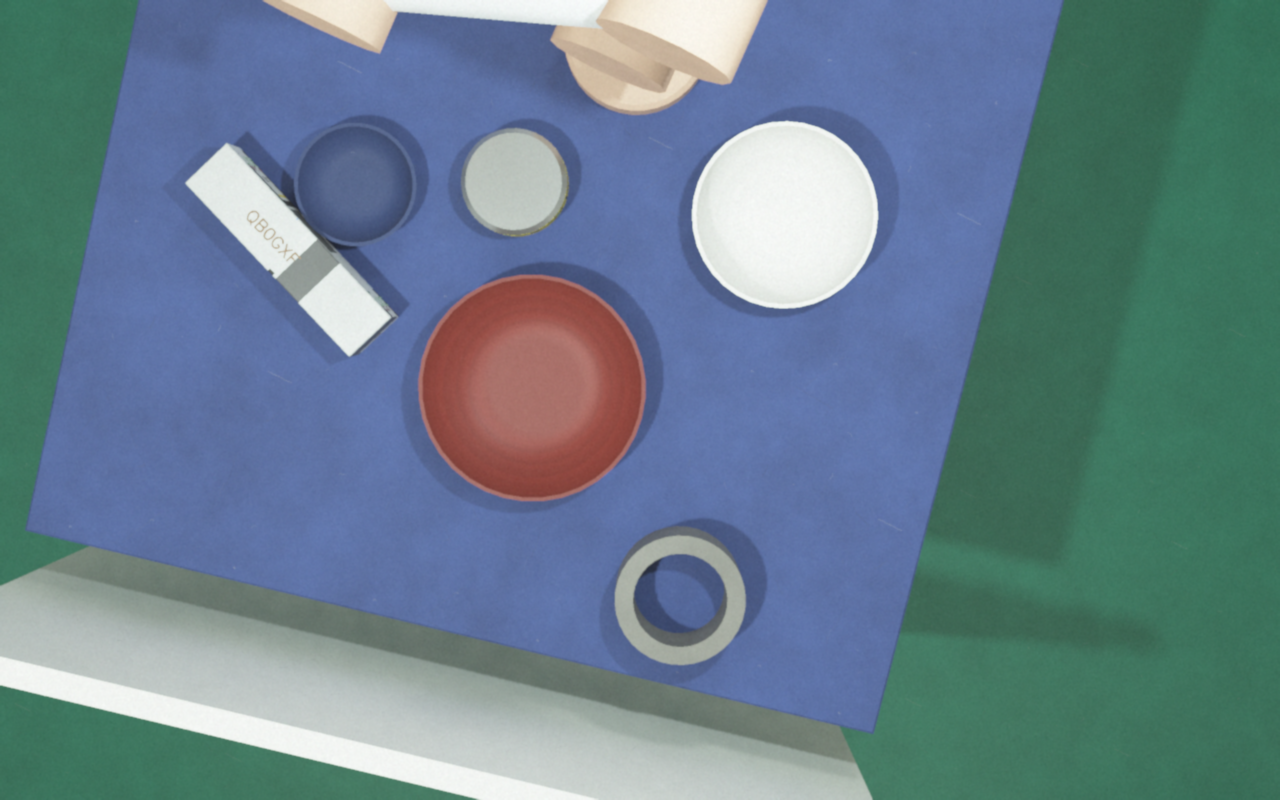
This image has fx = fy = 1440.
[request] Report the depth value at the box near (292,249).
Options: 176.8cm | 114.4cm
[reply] 114.4cm
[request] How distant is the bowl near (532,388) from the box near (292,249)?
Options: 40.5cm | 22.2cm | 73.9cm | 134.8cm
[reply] 22.2cm
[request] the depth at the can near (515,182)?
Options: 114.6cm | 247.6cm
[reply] 114.6cm
